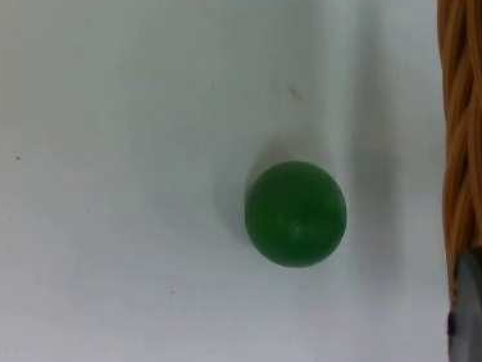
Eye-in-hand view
[request] Do you know how wide the green ball at 294,211 is? Tell me briefly.
[reply] Edge to edge, the green ball at 294,211 spans 1.7 inches.
